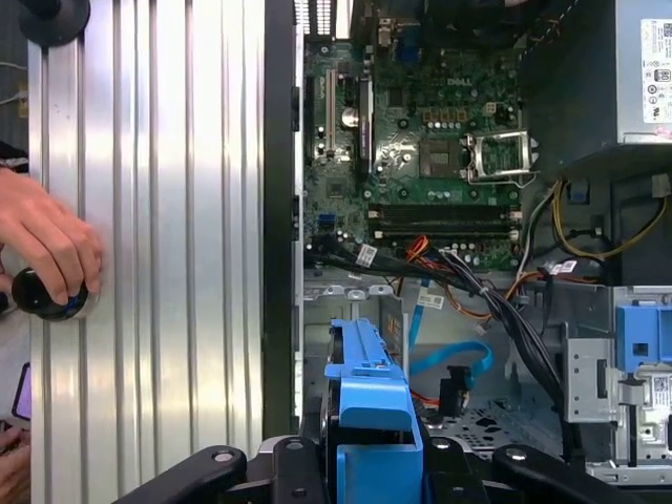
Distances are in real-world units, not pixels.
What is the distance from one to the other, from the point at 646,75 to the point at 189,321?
467 millimetres

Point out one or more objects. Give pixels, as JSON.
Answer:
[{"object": "light-blue cable", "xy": [481, 362]}]

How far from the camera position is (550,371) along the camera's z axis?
1.102 ft

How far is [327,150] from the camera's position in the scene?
0.431 m

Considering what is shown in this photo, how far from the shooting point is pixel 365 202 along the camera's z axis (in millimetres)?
443

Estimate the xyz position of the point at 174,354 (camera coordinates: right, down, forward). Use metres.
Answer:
(-0.174, 0.107, 0.454)

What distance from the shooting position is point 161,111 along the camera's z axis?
0.456 metres

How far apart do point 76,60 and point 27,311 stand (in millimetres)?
277

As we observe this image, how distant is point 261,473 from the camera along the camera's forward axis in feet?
0.352

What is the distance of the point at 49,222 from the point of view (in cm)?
40.1

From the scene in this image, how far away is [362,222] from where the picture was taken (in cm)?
44.2

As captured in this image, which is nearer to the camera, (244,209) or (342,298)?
(342,298)

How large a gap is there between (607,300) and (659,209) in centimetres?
15.0

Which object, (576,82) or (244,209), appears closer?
(576,82)

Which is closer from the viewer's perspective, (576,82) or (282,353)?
(282,353)

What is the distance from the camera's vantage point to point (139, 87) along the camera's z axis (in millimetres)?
456

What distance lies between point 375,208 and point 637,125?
0.226m

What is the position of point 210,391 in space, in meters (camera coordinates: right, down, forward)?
(-0.135, 0.147, 0.455)
